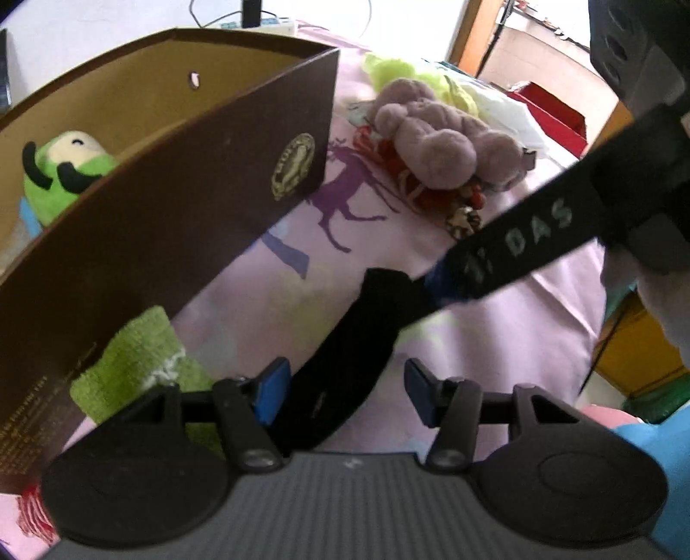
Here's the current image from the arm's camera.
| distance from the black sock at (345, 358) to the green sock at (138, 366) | 10.2 cm |
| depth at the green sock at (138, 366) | 10.3 cm |
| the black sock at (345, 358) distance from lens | 16.5 cm |
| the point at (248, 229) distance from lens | 18.1 cm |
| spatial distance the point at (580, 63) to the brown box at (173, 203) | 263.0 cm |
